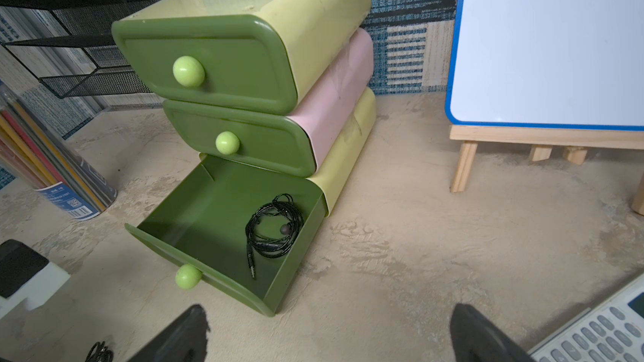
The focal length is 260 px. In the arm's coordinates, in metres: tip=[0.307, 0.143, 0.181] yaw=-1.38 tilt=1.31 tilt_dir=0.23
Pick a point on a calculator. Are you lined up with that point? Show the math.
Calculator: pixel (619, 344)
Spot straight below the gripper: below the picture
Offset right in the picture ≈ 0.203 m
Offset up in the picture ≈ 0.031 m
Picture right, in the arm's axes = (cos(yaw), sin(yaw)) = (cos(-1.38), sin(-1.38)) = (0.190, -0.982)
Picture up, in the arm's axes = (-sin(yaw), cos(yaw)) = (0.982, 0.190)
Move = offset right × picture right + offset up × picture up = 0.203 × (0.190, -0.982) + 0.031 × (0.982, 0.190) = (0.069, -0.193) m
Target = tip + move = (0.307, 0.143) + (0.069, -0.193) = (0.376, -0.050) m
Distance to move = √(0.069² + (-0.193)²) = 0.205 m
Lined up (within 0.02 m)? 0.205 ≥ 0.02, so no
